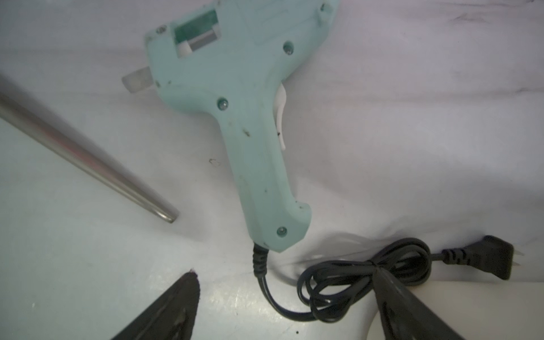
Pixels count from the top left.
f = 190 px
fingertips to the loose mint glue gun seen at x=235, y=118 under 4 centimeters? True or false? False
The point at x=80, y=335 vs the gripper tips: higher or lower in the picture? Lower
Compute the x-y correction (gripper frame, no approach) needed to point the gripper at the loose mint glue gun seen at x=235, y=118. Left 2.0 centimeters, then up 6.9 centimeters
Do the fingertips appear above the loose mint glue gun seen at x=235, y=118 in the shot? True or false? False
